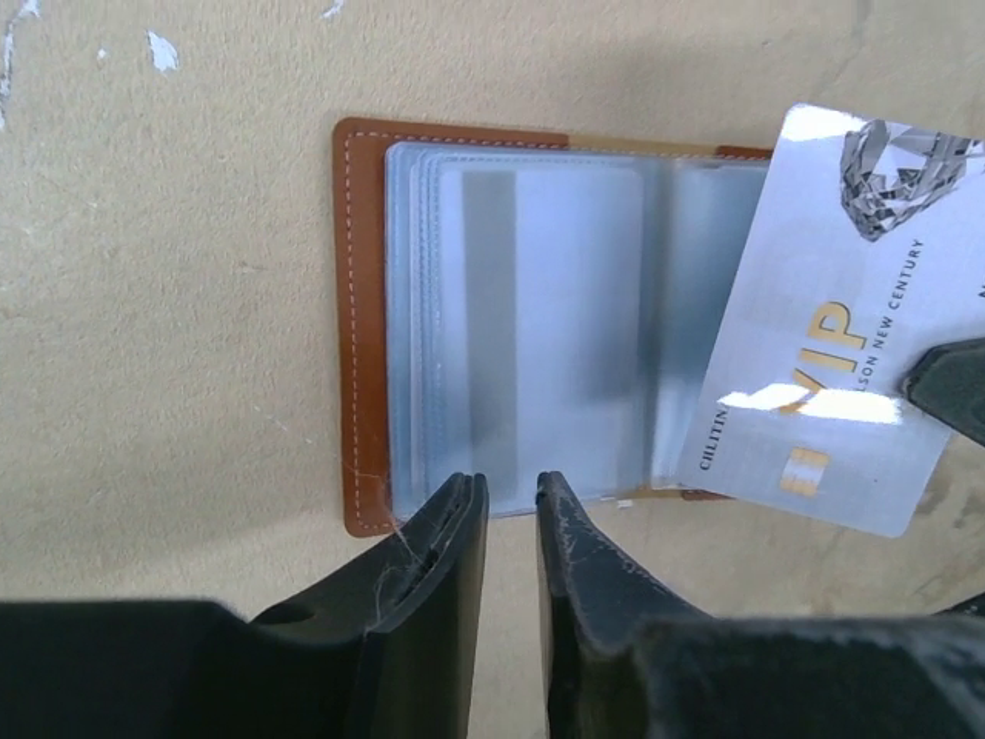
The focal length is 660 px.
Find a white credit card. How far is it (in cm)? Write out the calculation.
Location: (902, 211)
Edge pixels: (812, 516), (930, 132)
Size in the image = sqrt((930 - 812)^2 + (516 - 132)^2) = 402 px
Physical size ≈ 8.2 cm
Depth = focal length * physical size / size in the image = 660 * 8.2 / 402 = 13.5 cm
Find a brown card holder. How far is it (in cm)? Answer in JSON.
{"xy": [363, 134], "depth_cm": 15.1}
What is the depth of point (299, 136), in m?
0.149
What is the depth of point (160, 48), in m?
0.136
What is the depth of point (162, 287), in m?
0.147
